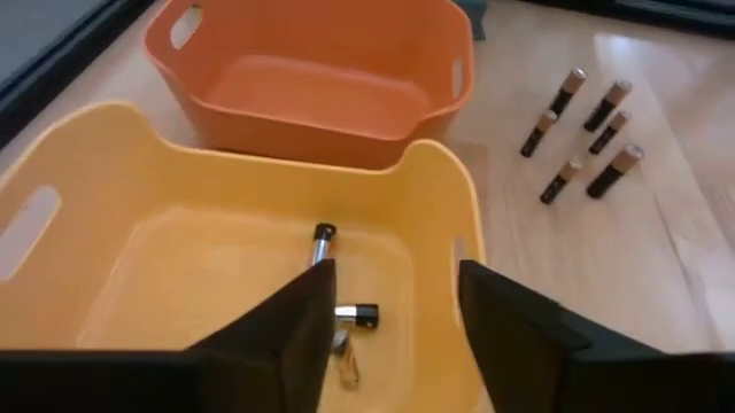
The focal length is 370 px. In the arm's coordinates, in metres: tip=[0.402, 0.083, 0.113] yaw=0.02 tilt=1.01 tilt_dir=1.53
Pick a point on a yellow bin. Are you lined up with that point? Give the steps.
Yellow bin: at (156, 236)
Spot straight below the gripper: (371, 371)
Offset right in the image ≈ -0.131 m
Offset up in the image ≈ 0.071 m
Image right, in the arm's axes = (cos(yaw), sin(yaw)) = (cos(0.02), sin(0.02)) = (1.000, 0.020)
Image up, in the arm's axes = (-sin(yaw), cos(yaw)) = (-0.020, 1.000)
Move = offset right × image right + offset up × image up = -0.131 × (1.000, 0.020) + 0.071 × (-0.020, 1.000) = (-0.132, 0.068) m
Goal = tip + move = (0.402, 0.083) + (-0.132, 0.068) = (0.270, 0.151) m
Length of the move = √((-0.132)² + 0.068²) = 0.148 m
Lined up (within 0.02 m)? 0.148 ≥ 0.02, so no
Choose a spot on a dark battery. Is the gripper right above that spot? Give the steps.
Dark battery: at (628, 156)
Spot straight below the gripper: (371, 371)
Offset right in the image ≈ 0.176 m
Offset up in the image ≈ 0.134 m
Image right, in the arm's axes = (cos(yaw), sin(yaw)) = (cos(0.02), sin(0.02)) = (1.000, 0.020)
Image up, in the arm's axes = (-sin(yaw), cos(yaw)) = (-0.020, 1.000)
Move = offset right × image right + offset up × image up = 0.176 × (1.000, 0.020) + 0.134 × (-0.020, 1.000) = (0.173, 0.138) m
Goal = tip + move = (0.402, 0.083) + (0.173, 0.138) = (0.575, 0.221) m
Length of the move = √(0.173² + 0.138²) = 0.221 m
Lined up (within 0.02 m)? 0.221 ≥ 0.02, so no
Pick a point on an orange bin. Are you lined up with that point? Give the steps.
Orange bin: at (315, 80)
Spot straight below the gripper: (371, 371)
Offset right in the image ≈ -0.050 m
Offset up in the image ≈ 0.241 m
Image right, in the arm's axes = (cos(yaw), sin(yaw)) = (cos(0.02), sin(0.02)) = (1.000, 0.020)
Image up, in the arm's axes = (-sin(yaw), cos(yaw)) = (-0.020, 1.000)
Move = offset right × image right + offset up × image up = -0.050 × (1.000, 0.020) + 0.241 × (-0.020, 1.000) = (-0.055, 0.240) m
Goal = tip + move = (0.402, 0.083) + (-0.055, 0.240) = (0.347, 0.323) m
Length of the move = √((-0.055)² + 0.240²) = 0.246 m
Lined up (within 0.02 m)? 0.246 ≥ 0.02, so no
